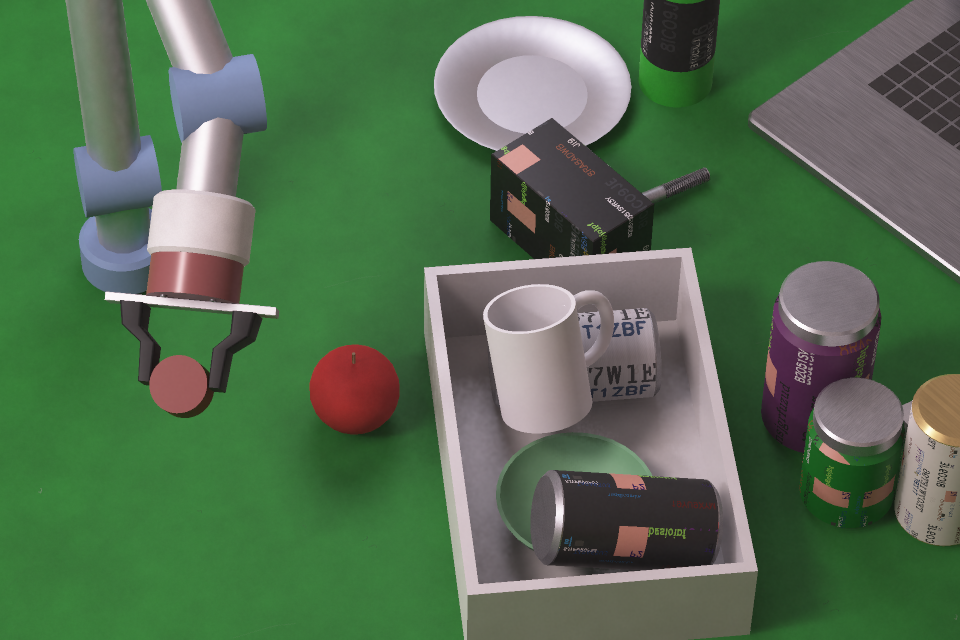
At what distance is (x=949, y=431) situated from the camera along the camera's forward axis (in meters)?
2.23

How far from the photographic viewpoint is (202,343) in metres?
2.44

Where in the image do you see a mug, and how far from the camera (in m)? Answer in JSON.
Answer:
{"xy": [543, 355], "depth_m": 2.263}

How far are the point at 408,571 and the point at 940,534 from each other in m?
0.38

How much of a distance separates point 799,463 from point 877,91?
383 millimetres

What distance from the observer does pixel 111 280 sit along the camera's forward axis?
245.0cm

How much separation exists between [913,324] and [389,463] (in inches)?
16.53

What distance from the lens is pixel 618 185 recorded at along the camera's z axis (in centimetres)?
244.3

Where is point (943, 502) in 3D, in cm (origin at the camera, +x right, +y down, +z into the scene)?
(32.7, 12.9, 227.5)

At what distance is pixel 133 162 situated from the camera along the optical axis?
2.39 m

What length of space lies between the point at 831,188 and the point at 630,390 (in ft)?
0.95

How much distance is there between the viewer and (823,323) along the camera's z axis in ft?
7.46

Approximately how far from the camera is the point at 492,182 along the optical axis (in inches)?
97.85

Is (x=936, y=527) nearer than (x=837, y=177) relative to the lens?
Yes

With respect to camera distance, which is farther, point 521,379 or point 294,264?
point 294,264

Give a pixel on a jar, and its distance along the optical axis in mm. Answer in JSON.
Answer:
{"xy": [817, 343], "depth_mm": 2277}

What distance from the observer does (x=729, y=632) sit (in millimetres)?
2261

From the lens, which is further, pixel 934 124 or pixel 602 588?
pixel 934 124

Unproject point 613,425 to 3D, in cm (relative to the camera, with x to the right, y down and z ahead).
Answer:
(9.9, 7.8, 238.4)
